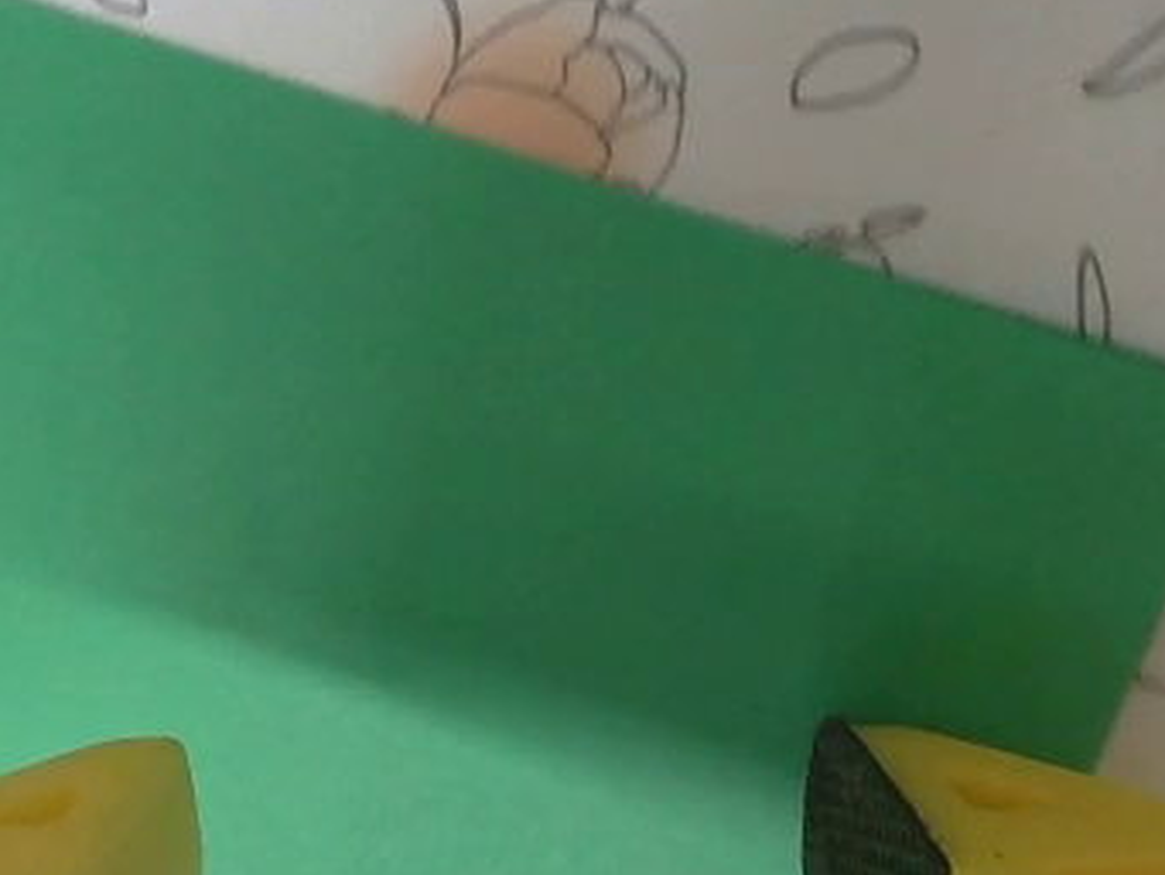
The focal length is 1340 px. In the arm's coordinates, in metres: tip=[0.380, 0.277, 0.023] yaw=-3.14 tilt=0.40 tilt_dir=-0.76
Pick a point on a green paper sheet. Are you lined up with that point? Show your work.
Green paper sheet: pixel (442, 480)
Where the gripper would land: (544, 731)
Error right in the image ≈ -0.007 m
Error up in the image ≈ 0.020 m
Image right, in the arm's axes = (cos(yaw), sin(yaw)) = (cos(-3.14), sin(-3.14)) = (-1.000, -0.002)
Image up, in the arm's axes = (-sin(yaw), cos(yaw)) = (0.002, -1.000)
Move = error right * image right + error up * image up = -0.007 * (-1.000, -0.002) + 0.020 * (0.002, -1.000) = (0.007, -0.020) m
Target = tip + move = (0.380, 0.277) + (0.007, -0.020) = (0.387, 0.257) m
Distance to move = sqrt(0.007^2 + (-0.020)^2) = 0.021 m
Lined up (within 0.02 m)? 0.021 >= 0.02, so no
